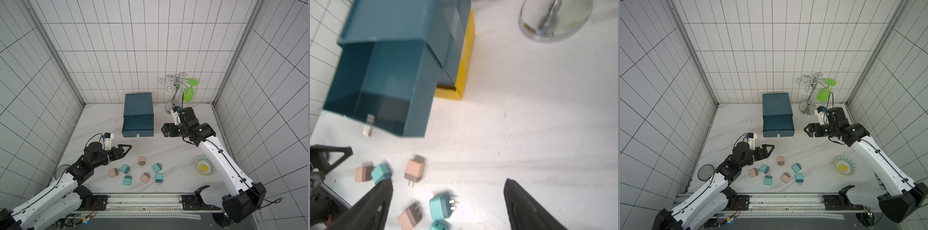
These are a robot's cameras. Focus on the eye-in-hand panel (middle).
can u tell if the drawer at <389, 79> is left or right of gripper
That's left.
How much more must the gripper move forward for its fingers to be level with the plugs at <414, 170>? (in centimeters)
Looks like 18.4 centimeters.
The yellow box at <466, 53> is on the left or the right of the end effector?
My answer: right.
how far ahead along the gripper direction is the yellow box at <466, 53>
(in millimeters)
Still 318 millimeters.
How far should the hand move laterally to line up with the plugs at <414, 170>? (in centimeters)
Around 9.0 centimeters to the left.
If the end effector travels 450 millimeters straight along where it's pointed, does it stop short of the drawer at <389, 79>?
no
